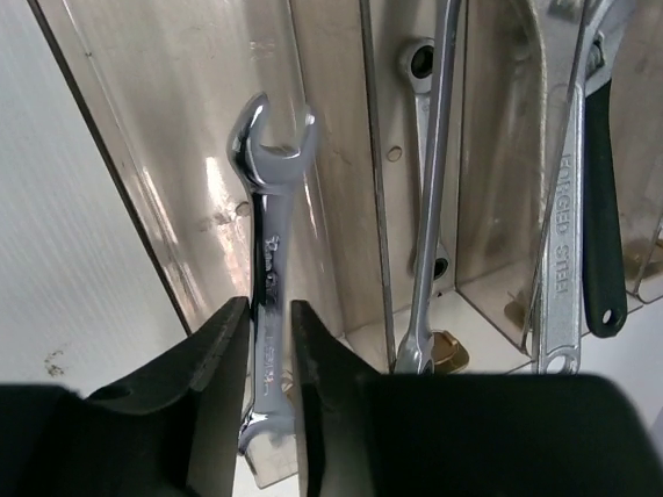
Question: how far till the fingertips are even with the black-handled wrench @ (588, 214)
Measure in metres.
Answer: 0.07 metres

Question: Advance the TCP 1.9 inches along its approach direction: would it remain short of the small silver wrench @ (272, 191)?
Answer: no

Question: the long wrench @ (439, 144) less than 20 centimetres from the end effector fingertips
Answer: yes

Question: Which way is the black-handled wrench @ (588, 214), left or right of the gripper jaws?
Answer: right

